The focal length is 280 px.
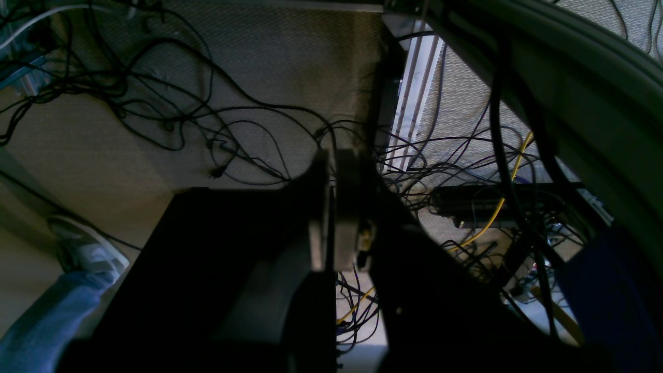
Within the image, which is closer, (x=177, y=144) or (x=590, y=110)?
(x=590, y=110)

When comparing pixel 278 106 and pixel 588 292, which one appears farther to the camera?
pixel 278 106

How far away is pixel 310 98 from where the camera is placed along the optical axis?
2.174ft

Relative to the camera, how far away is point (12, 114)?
0.71 metres

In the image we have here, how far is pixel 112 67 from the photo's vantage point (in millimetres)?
629

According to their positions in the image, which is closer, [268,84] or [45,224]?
[268,84]

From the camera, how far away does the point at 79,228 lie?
3.151 ft

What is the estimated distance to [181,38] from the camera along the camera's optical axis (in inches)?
23.01

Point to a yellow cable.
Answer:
(498, 208)

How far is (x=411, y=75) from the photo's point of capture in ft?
1.92

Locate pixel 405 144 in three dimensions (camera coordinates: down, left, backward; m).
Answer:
(-0.111, -0.171, -0.699)

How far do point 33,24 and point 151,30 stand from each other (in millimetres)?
218

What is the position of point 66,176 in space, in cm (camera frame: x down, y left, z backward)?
(-3.9, 83.5, -85.5)

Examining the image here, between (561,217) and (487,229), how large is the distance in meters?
0.21

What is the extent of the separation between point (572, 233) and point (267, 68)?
1.03 meters

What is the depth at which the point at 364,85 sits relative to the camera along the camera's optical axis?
633 mm

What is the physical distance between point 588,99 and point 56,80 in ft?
3.17

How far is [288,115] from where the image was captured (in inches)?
27.31
